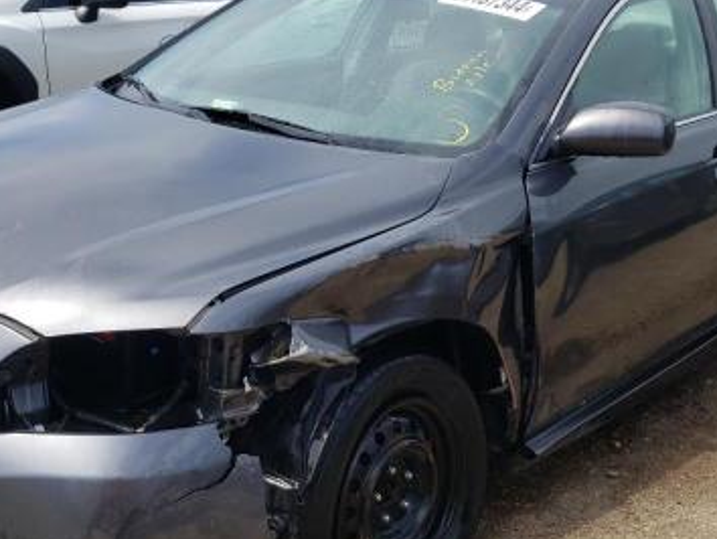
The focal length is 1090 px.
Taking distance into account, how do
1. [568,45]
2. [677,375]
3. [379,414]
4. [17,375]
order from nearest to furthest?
[17,375]
[379,414]
[568,45]
[677,375]

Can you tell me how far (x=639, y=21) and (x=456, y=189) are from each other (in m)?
1.21

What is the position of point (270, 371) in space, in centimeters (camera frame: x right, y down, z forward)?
(-19, 22, 237)

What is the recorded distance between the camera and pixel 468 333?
9.56 feet

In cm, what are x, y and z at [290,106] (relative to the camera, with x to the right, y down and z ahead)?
(-21, -50, 336)

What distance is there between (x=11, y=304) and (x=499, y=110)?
1544 millimetres

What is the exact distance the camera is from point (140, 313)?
226cm

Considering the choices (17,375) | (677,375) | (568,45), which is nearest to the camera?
(17,375)

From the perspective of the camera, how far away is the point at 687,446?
157 inches

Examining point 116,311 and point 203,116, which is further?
point 203,116

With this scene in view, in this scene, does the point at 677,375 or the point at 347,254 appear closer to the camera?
the point at 347,254

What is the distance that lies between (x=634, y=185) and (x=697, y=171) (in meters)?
0.43

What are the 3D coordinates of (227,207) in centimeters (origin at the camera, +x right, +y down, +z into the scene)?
(-32, -15, 263)

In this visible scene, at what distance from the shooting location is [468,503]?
3.00m

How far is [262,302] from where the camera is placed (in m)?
2.34

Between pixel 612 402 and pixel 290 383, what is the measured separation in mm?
1519

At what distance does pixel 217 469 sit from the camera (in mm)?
2264

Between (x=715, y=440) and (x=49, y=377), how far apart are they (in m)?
2.68

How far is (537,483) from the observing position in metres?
3.64

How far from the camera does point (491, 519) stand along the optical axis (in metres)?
3.37

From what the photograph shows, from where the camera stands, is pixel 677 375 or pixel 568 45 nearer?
pixel 568 45

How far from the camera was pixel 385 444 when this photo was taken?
2.70 m

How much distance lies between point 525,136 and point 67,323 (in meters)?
1.46
